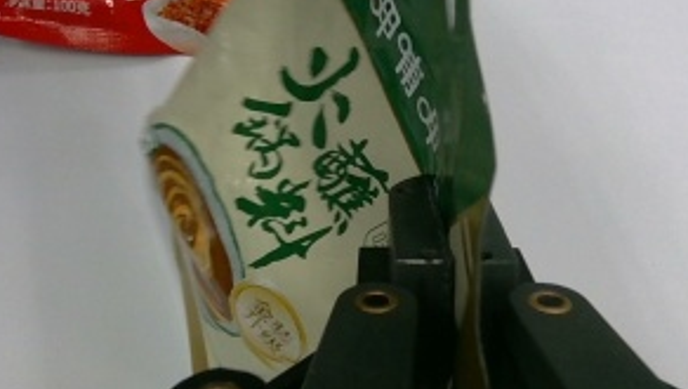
When you look at this picture and think about how far things are from the camera, which would you say is nearer, the pouch near (293, 140) or the spot at pixel (430, 12)? Answer: the spot at pixel (430, 12)
Taking depth into account, what's the distance between the pouch near (293, 140) and the spot at pixel (147, 81) (centimeters)? Answer: 15.9 cm
Is the spot at pixel (462, 371) less than 3 cm away from where the picture was taken? Answer: no
Of the spot at pixel (507, 126) and the spot at pixel (248, 359), which sits deeper in the scene? Answer: the spot at pixel (507, 126)
Work out how far the spot at pixel (147, 81) is from the camera's viewpoint. In centimeters, please. Answer: 24.2 cm
How far is the spot at pixel (538, 274) from me, looking through this camera (centimeters)? Answer: 21.2 cm
